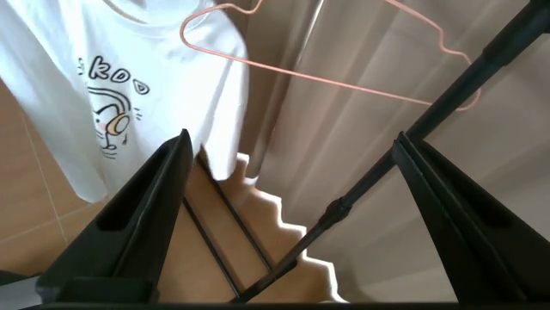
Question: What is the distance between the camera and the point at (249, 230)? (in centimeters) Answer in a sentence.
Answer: The point at (249, 230) sits 129.3cm from the camera.

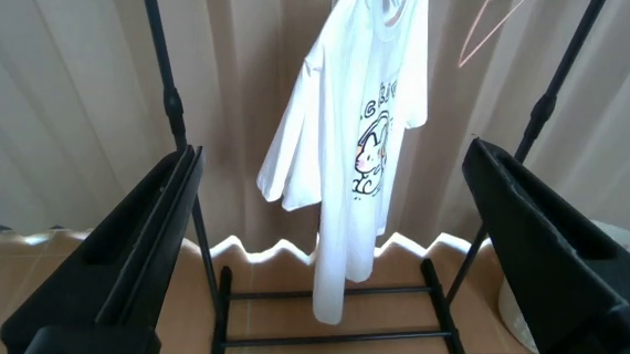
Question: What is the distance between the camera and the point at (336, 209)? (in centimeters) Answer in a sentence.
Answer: The point at (336, 209) sits 64.0cm from the camera.

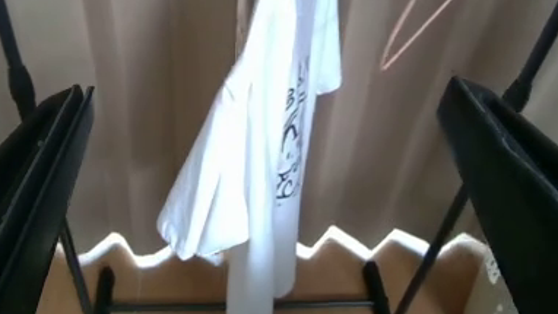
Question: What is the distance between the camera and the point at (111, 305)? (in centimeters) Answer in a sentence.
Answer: The point at (111, 305) sits 130.7cm from the camera.

